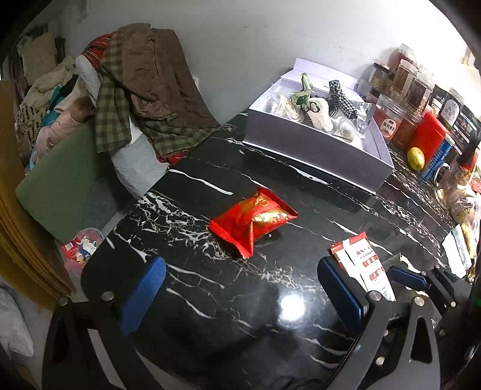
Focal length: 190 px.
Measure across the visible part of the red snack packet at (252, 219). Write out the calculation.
Actual size ≈ 6.4 cm
Edges: (227, 241), (278, 198)
Size in the image = sqrt((278 - 227)^2 + (241 - 198)^2) = 67 px
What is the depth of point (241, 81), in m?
0.654
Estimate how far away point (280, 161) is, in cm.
25.0
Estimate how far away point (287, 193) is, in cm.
21.7
